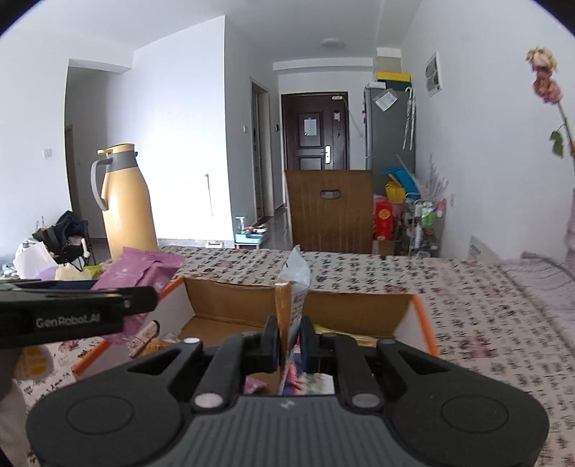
How far off is the spot at x=383, y=151 from the open box at pixel x=233, y=298? Measure in meters.
2.87
Estimate depth: the spot at x=335, y=76. Measure in meters.
3.82
Need to know if the spot at x=303, y=154 is further from the camera than the open box at pixel x=233, y=298. Write 1 for yes and 0 for no.
1
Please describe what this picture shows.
The picture shows a black robotic gripper in front of an open box of assorted items on a patterned surface, with white walls and a dark door in the background.
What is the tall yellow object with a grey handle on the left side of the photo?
It appears to be a jug or thermal flask.
What's the depth of the spot at x=437, y=138 in this frame? Measure in meters.
1.82
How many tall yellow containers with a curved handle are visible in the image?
There is one such container visible.
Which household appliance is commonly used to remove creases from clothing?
An iron
